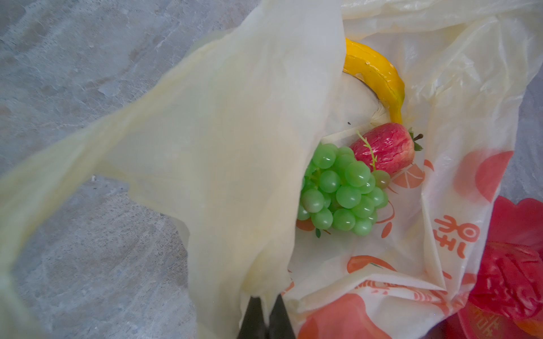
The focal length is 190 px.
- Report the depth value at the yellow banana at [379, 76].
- Looks like 22.5 centimeters.
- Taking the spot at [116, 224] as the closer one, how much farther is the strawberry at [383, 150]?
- That's about 3.3 centimeters.
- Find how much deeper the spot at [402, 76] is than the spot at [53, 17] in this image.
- Close to 5.0 centimeters.
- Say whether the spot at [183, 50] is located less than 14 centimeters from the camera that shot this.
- no
